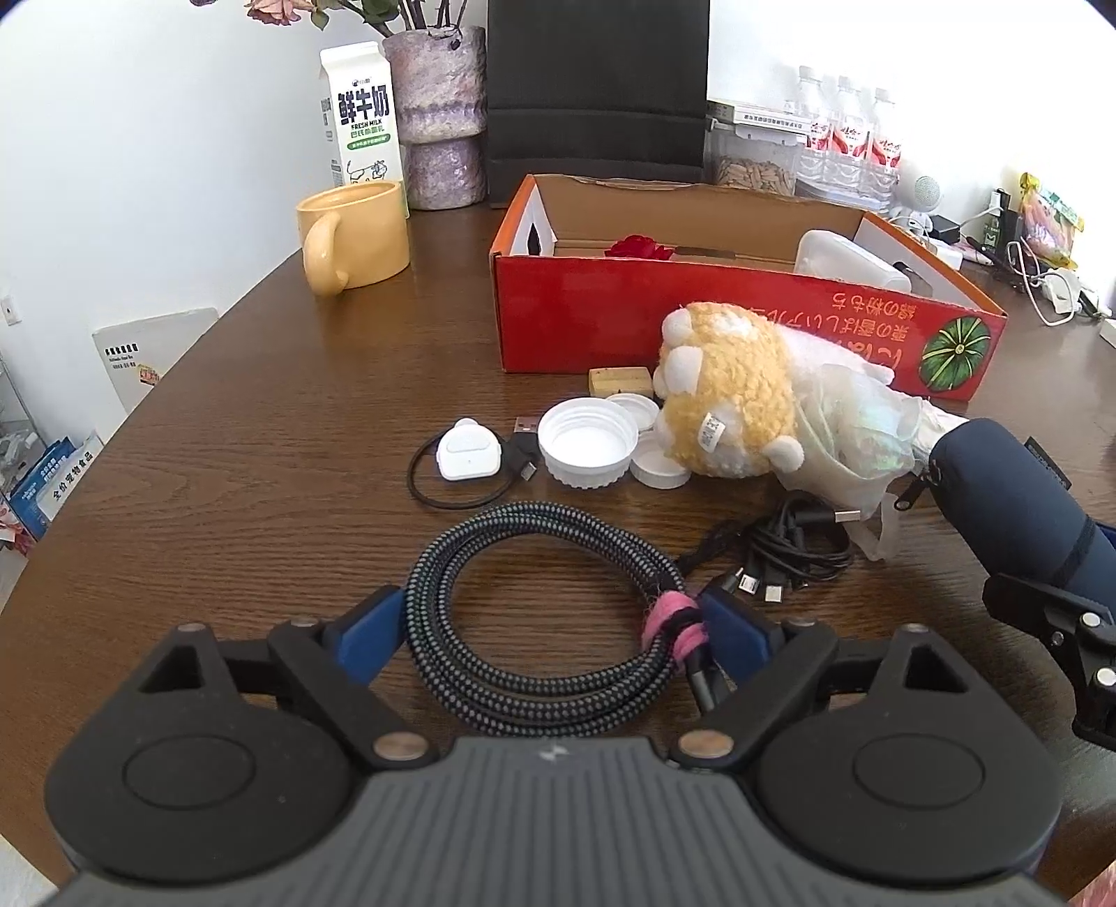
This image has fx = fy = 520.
Which is the smaller physical object here, the yellow mug or the white plastic container @ 586,436?

The white plastic container

To get to the white plastic container @ 586,436 in this view, which way must the yellow mug slide, left or right?

Right

Vertically in the frame, which direction is the white plastic container @ 586,436 from the yellow mug: down or up?

Down

